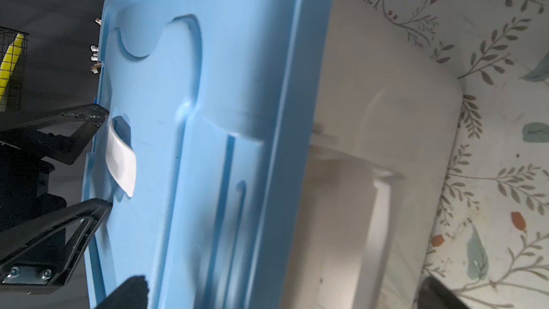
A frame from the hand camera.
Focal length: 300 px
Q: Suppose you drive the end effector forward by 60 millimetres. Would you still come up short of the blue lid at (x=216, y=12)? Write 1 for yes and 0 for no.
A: 0
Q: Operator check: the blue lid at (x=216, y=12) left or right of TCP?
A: left
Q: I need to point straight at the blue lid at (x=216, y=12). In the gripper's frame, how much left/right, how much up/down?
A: 19 millimetres left; 75 millimetres up
